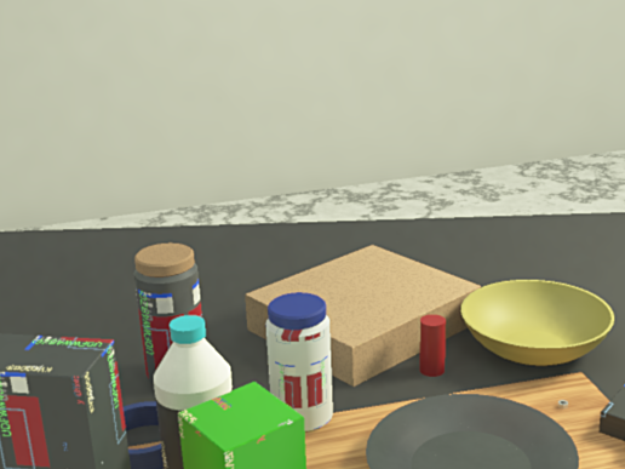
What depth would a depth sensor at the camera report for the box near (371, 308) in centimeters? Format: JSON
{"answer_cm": 109.3}
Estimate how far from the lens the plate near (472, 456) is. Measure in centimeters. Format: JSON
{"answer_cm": 88.8}
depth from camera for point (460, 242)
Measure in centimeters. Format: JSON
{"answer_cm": 139.8}
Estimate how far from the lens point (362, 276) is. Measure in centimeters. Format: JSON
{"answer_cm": 117.7}
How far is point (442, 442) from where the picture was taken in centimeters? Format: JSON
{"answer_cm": 91.1}
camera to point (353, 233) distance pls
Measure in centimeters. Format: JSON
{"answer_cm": 145.2}
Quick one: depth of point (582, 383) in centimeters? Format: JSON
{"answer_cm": 100.8}
